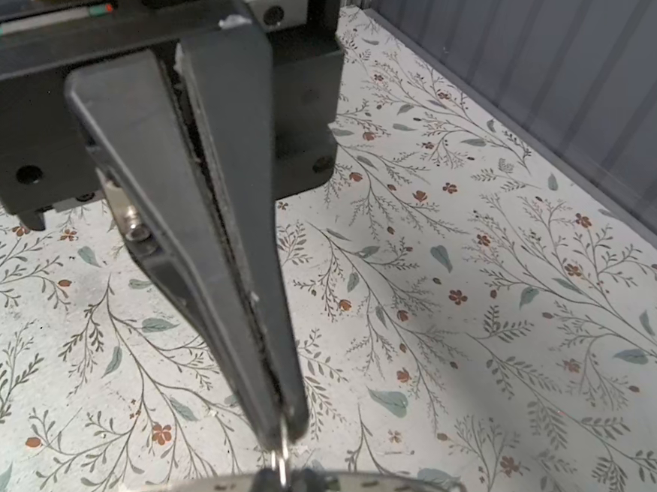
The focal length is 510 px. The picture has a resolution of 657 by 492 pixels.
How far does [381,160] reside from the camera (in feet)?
1.98

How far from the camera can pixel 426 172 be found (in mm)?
599

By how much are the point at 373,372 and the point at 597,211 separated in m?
0.34

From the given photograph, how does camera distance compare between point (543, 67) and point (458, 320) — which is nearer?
point (458, 320)

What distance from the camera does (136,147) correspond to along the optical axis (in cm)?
10.1

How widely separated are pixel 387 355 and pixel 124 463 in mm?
222

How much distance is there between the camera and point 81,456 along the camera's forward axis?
0.36 m

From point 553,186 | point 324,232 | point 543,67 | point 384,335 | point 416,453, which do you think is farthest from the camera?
point 543,67

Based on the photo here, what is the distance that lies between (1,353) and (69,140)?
362 mm

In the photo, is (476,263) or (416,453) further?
(476,263)

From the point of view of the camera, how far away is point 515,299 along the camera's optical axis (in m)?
0.50

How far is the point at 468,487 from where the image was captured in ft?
1.29

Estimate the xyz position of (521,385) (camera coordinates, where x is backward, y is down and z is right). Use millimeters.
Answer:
(-449, 109, 160)

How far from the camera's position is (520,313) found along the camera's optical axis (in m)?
0.49

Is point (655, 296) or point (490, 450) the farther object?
point (655, 296)

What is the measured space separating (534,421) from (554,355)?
68mm

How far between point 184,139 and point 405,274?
0.42 metres

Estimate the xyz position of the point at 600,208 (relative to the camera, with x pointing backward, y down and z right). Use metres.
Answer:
(-0.601, -0.042, 0.306)

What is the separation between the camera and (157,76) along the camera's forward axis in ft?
0.35

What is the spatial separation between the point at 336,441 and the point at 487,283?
21.5 centimetres

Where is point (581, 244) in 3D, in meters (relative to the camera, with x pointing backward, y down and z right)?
(-0.561, -0.004, 0.265)

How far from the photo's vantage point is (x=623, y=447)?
0.43 meters

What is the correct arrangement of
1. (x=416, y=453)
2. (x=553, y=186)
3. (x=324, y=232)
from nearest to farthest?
(x=416, y=453), (x=324, y=232), (x=553, y=186)
